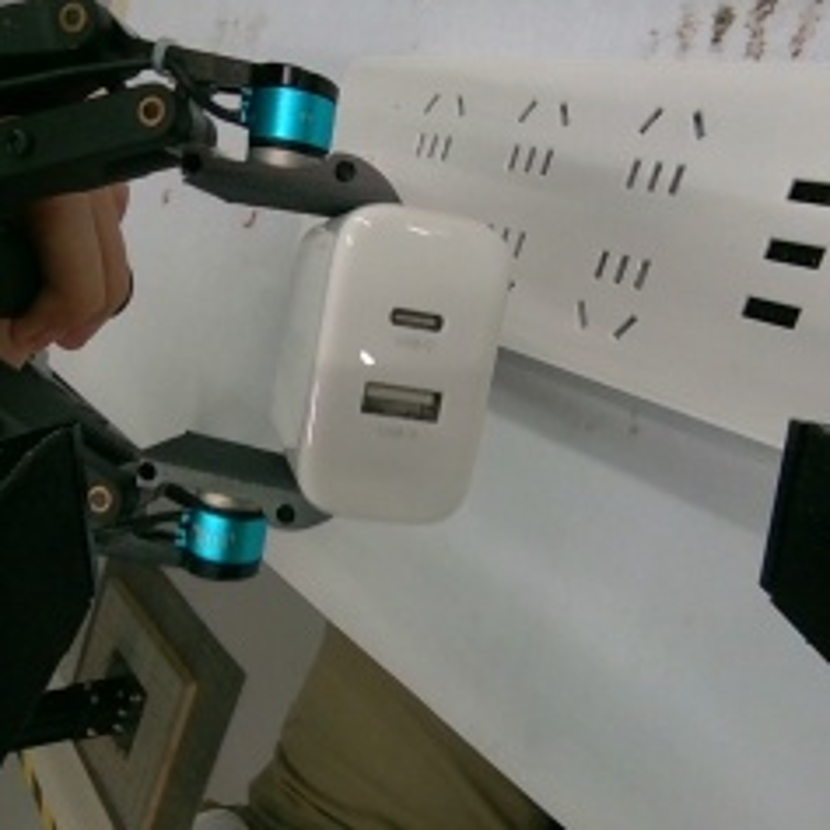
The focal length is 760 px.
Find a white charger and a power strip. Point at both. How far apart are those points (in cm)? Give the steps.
White charger: pixel (400, 267), depth ≈ 11.0 cm
Power strip: pixel (747, 211), depth ≈ 18.0 cm
Difference across the image ≈ 9.2 cm
Depth difference = 18.0 − 11.0 = 7.0 cm
Total distance = √(difference across the image² + depth difference²) = √(9.2² + 7.0²) = 11.6 cm
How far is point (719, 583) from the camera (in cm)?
20.4
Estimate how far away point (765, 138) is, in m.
0.18
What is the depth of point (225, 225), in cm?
40.6
